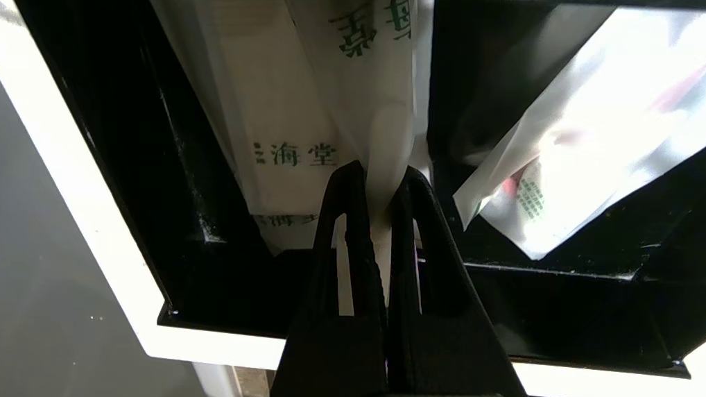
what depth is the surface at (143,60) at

13.5 cm

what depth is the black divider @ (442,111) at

15.3 cm

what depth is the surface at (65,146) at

18.3 cm

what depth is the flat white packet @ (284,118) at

12.9 cm

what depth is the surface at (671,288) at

17.9 cm

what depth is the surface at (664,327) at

18.2 cm

